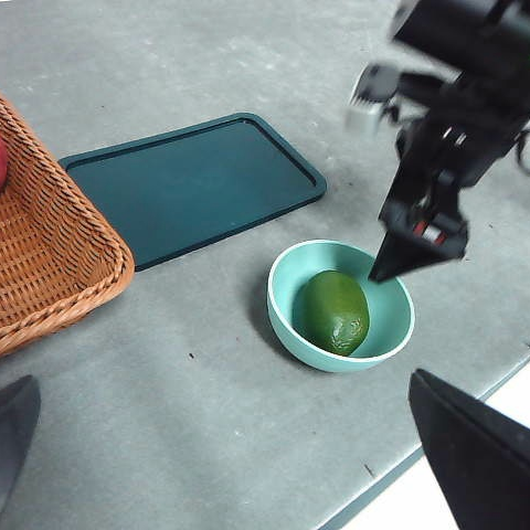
Prompt: If this photo were printed on thin paper and viewed from the front, which side would the dark tray at x=180, y=190 be on, left or right?
Response: Left.

Prompt: A hand reaching in from which edge of the photo is less likely to knock the bowl at x=391, y=311, left or right?
Response: Left.

